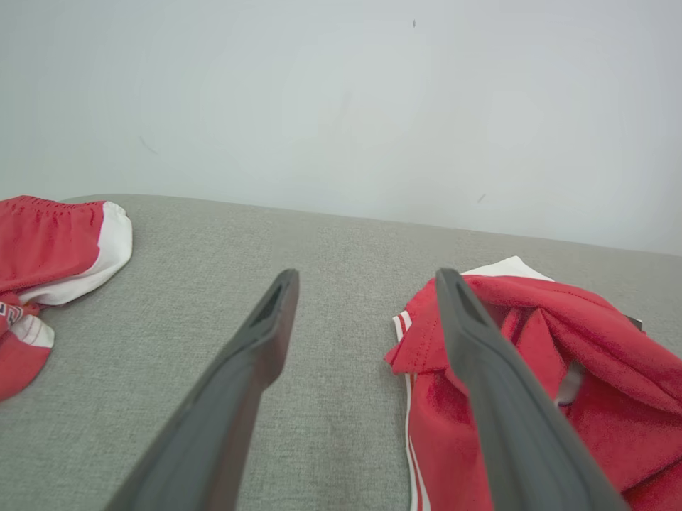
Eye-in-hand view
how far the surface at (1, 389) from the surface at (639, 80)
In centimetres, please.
Looks like 80.4 centimetres.
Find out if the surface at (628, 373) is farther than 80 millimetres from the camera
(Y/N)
Y
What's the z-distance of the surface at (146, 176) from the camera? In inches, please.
Approximately 22.4 inches.
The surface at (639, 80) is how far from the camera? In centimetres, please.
I'd say 49.8 centimetres.
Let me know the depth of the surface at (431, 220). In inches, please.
About 24.2 inches from the camera.
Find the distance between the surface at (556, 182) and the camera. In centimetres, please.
Its depth is about 58.1 centimetres.
